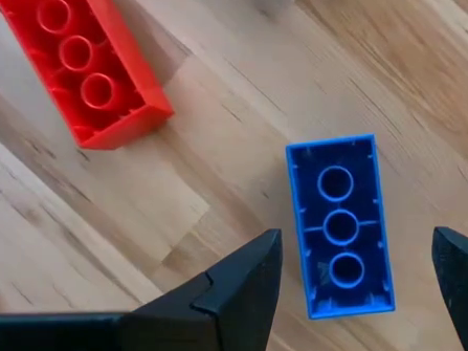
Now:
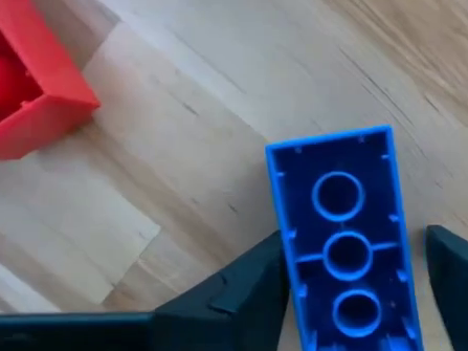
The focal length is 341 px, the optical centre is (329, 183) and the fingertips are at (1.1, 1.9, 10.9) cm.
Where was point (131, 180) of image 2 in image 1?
[190, 170]
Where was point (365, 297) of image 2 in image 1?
[353, 258]
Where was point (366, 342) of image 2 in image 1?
[354, 295]
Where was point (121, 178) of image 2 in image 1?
[184, 168]
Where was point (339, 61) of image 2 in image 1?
[348, 87]
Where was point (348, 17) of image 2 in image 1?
[355, 54]
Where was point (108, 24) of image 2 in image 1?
[183, 56]
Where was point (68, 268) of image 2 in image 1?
[141, 234]
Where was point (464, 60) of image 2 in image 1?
[443, 90]
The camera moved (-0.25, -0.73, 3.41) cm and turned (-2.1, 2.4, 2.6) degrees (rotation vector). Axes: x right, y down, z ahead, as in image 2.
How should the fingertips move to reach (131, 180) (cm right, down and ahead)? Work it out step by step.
Same point in image 1: (190, 170)
Lens distortion: small
Without the rotation = (190, 170) rotated by (2.1, -2.4, -2.6) degrees = (172, 164)
Shift in x = 172 − 131 = 41 px
Pixels from centre = 172 − 329 = -157 px
Depth = (focal length × move right − pixels from centre × move ahead) ÷ shift = (341 × (-0.25) − (-157) × 3.41) ÷ 41 = (-85.25 − (-535.37)) ÷ 41 = 450.12 ÷ 41 = 11.0 cm
Right of the camera = (x − centre x) × depth ÷ focal length = (131 − 329) × 11.0 ÷ 341 = -6.4 cm
Down from the camera = (y − centre y) × depth ÷ focal length = (180 − 183) × 11.0 ÷ 341 = -0.1 cm
Offset = (right, down, depth) − fingertips = (-6.4, -0.1, 11.0) − (1.1, 1.9, 10.9) = (-7.5, -2.0, 0.1) cm
Would the fingertips close on that exact spot? no
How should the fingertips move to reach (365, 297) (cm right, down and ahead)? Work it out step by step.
Same point in image 1: (353, 258)
Lens distortion: small
Without the rotation = (353, 258) rotated by (2.1, -2.4, -2.6) degrees = (342, 244)
Shift in y = 244 − 297 = -53 px
Pixels from centre = 244 − 183 = 61 px
Depth = (focal length × move down − pixels from centre × move ahead) ÷ shift = (341 × (-0.73) − 61 × 3.41) ÷ (-53) = (-248.93 − 208.01) ÷ (-53) = -456.94 ÷ (-53) = 8.6 cm
Right of the camera = (x − centre x) × depth ÷ focal length = (365 − 329) × 8.6 ÷ 341 = 0.9 cm
Down from the camera = (y − centre y) × depth ÷ focal length = (297 − 183) × 8.6 ÷ 341 = 2.9 cm
Offset = (right, down, depth) − fingertips = (0.9, 2.9, 8.6) − (1.1, 1.9, 10.9) = (-0.2, 1.0, -2.3) cm
Would the fingertips close on that exact spot? maybe
